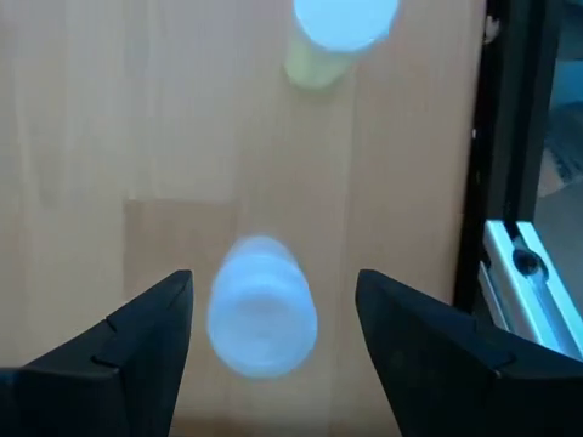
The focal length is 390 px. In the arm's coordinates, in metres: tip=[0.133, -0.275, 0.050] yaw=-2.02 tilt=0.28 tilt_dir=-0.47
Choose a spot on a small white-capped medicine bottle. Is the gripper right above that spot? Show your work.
Small white-capped medicine bottle: at (262, 318)
Spot straight below the gripper: (273, 290)
Error right in the picture: about -0.003 m
Error up in the picture: about -0.007 m
Picture right, in the arm's axes = (cos(yaw), sin(yaw)) = (cos(-2.02), sin(-2.02)) = (-0.434, -0.901)
Picture up, in the arm's axes = (-sin(yaw), cos(yaw)) = (0.901, -0.434)
Move = error right * picture right + error up * picture up = -0.003 * (-0.434, -0.901) + (-0.007) * (0.901, -0.434) = (-0.005, 0.006) m
New position = tip + move = (0.133, -0.275) + (-0.005, 0.006) = (0.128, -0.269) m
Length of the move = sqrt((-0.005)^2 + 0.006^2) = 0.008 m
Lined up (within 0.02 m)? 0.008 < 0.02, so yes
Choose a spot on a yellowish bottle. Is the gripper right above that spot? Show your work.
Yellowish bottle: at (327, 39)
Spot straight below the gripper: (273, 290)
Error right in the picture: about 0.013 m
Error up in the picture: about 0.065 m
Picture right, in the arm's axes = (cos(yaw), sin(yaw)) = (cos(-2.02), sin(-2.02)) = (-0.434, -0.901)
Picture up, in the arm's axes = (-sin(yaw), cos(yaw)) = (0.901, -0.434)
Move = error right * picture right + error up * picture up = 0.013 * (-0.434, -0.901) + 0.065 * (0.901, -0.434) = (0.053, -0.040) m
New position = tip + move = (0.133, -0.275) + (0.053, -0.040) = (0.186, -0.315) m
Length of the move = sqrt(0.053^2 + (-0.040)^2) = 0.066 m
Lined up (within 0.02 m)? 0.066 >= 0.02, so no
